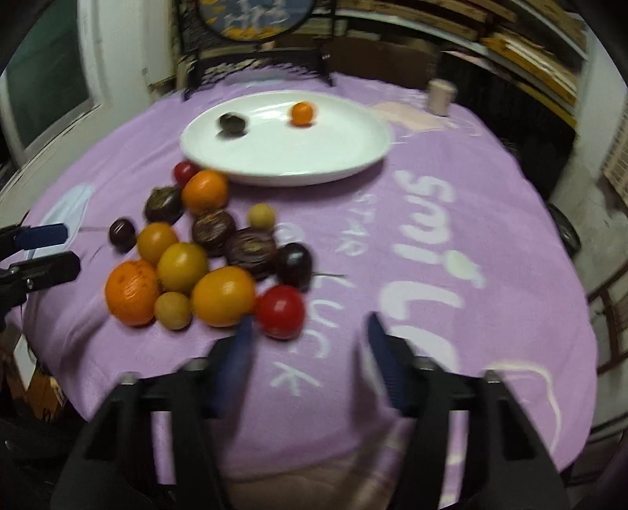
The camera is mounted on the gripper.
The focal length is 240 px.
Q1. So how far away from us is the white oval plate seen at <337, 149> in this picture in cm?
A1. Looking through the camera, the white oval plate seen at <337, 149> is about 27 centimeters away.

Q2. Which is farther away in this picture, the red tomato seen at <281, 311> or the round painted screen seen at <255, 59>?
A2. Between the red tomato seen at <281, 311> and the round painted screen seen at <255, 59>, the object deeper in the scene is the round painted screen.

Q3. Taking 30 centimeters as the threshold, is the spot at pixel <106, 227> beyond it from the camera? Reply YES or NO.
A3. NO

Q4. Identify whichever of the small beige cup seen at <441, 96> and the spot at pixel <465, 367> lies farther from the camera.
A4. Of the small beige cup seen at <441, 96> and the spot at pixel <465, 367>, the one farther from the camera is the small beige cup seen at <441, 96>.

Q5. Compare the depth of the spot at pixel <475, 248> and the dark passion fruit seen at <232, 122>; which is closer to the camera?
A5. In the comparison between the spot at pixel <475, 248> and the dark passion fruit seen at <232, 122>, the closer to the camera is the spot at pixel <475, 248>.

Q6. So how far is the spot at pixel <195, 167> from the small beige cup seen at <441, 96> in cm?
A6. Straight-line distance, the spot at pixel <195, 167> to the small beige cup seen at <441, 96>: 54 centimeters.

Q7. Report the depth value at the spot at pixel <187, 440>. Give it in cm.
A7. From where the picture was taken, the spot at pixel <187, 440> is about 4 centimeters away.

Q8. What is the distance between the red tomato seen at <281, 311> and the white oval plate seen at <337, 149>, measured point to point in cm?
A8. As the crow flies, the red tomato seen at <281, 311> to the white oval plate seen at <337, 149> is 22 centimeters.

